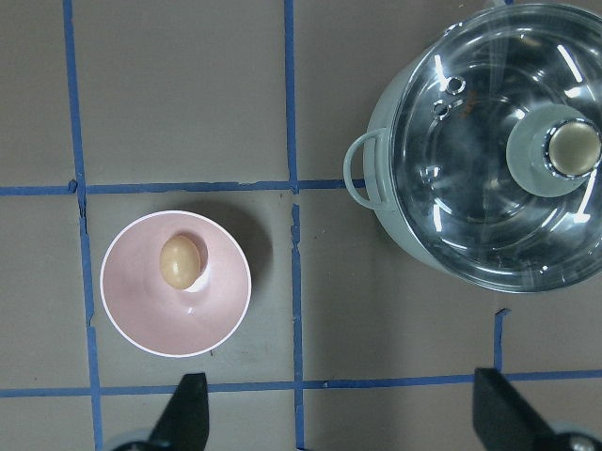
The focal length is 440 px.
Q: Please report how much more distance separates the camera from the bowl seen at x=188, y=324 than from the point at x=168, y=427. Measure in cm. Digits only.
A: 36.1
Q: Please report how much more distance separates the camera from the lid seen at x=470, y=189 than from the pot seen at x=375, y=151. Measure in cm. Digits only.
A: 8.0
Q: Please report how much more distance separates the camera from the point at x=450, y=321 than from the point at x=417, y=241. Measure in cm. Digits only.
A: 14.7
Q: Please report how much more distance separates the camera from the egg seen at x=179, y=262 than from the point at x=193, y=414. Measure in cm. Digits only.
A: 33.1
Q: What's the camera depth reading for the point at x=317, y=39? Measure in cm. Digits only.
A: 47.7
Q: So how far away from us is the point at x=166, y=382 in this picture? Measure in cm. Digits only.
A: 51.3
Q: Depth of the point at x=277, y=87 from the viewer? Measure in cm. Digits only.
A: 48.1
